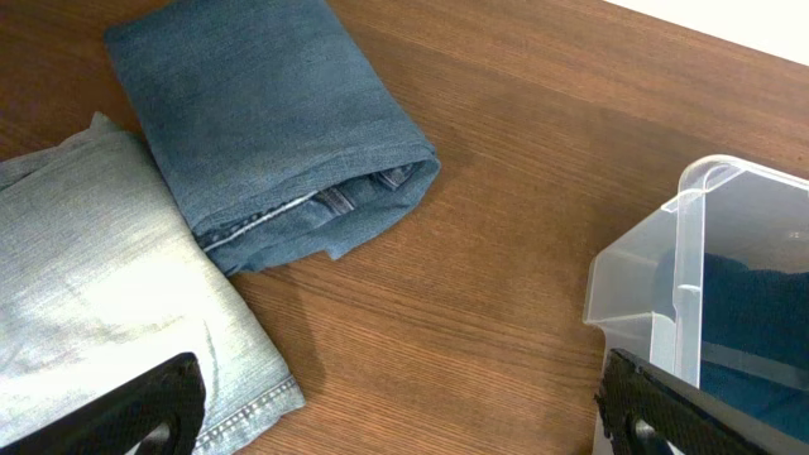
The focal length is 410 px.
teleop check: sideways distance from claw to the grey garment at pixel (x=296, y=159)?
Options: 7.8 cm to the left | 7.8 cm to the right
7.8 cm to the left
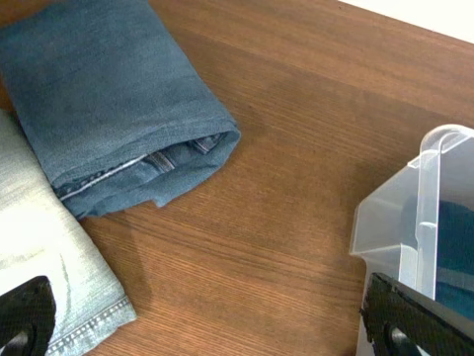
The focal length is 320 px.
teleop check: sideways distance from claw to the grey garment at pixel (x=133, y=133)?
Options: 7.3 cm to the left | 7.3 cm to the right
7.3 cm to the left
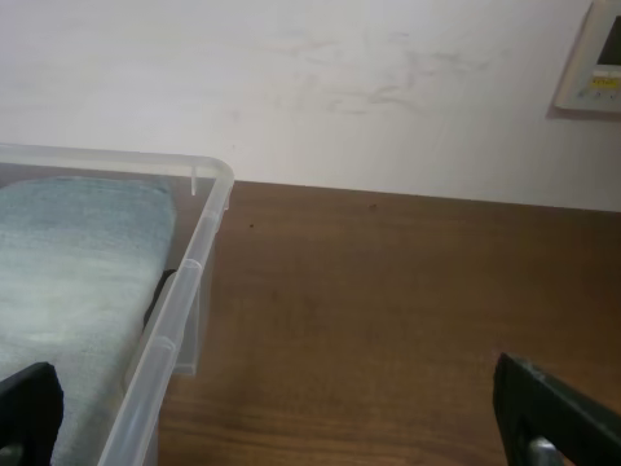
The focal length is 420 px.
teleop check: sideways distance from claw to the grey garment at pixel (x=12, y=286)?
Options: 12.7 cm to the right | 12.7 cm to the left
12.7 cm to the left
